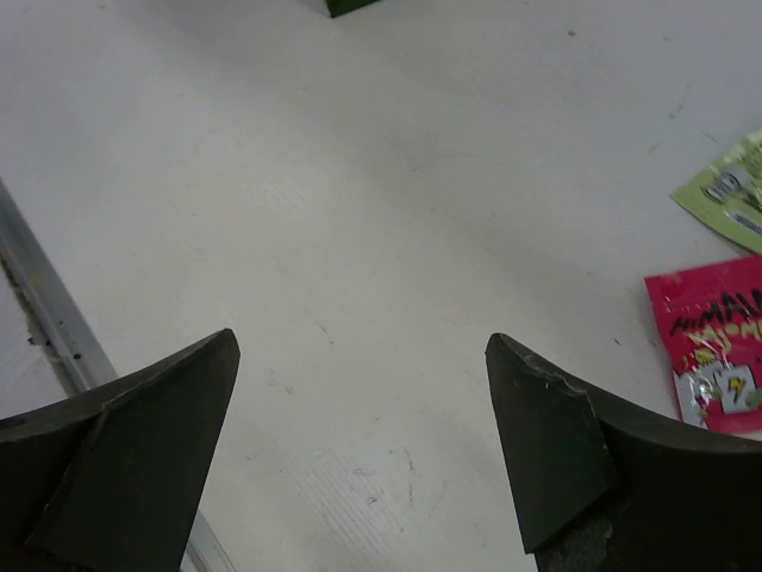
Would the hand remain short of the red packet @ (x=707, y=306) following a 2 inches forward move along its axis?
yes
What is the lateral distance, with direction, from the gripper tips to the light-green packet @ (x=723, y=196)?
9.7 inches right, roughly.
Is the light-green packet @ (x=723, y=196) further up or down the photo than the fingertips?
In the photo, the light-green packet @ (x=723, y=196) appears further up.
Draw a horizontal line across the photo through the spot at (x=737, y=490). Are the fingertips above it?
Yes.
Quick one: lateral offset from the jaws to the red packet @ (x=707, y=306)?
Maybe 8.2 inches right.
